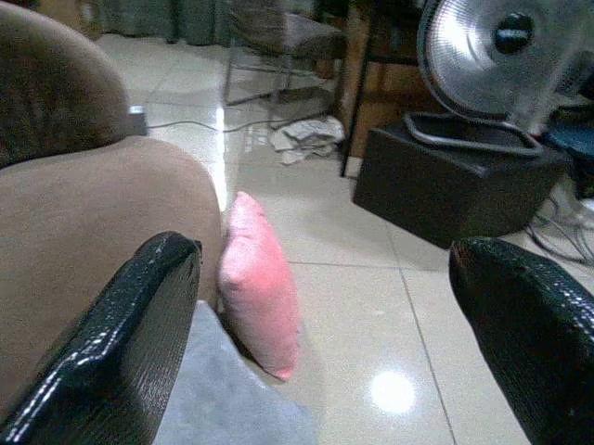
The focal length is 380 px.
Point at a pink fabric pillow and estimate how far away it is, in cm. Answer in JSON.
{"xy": [256, 283], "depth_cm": 65.8}
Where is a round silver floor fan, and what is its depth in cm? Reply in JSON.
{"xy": [492, 55], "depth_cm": 99.6}
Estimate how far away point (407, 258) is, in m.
1.162
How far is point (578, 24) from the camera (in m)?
0.947
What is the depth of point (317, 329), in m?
0.948
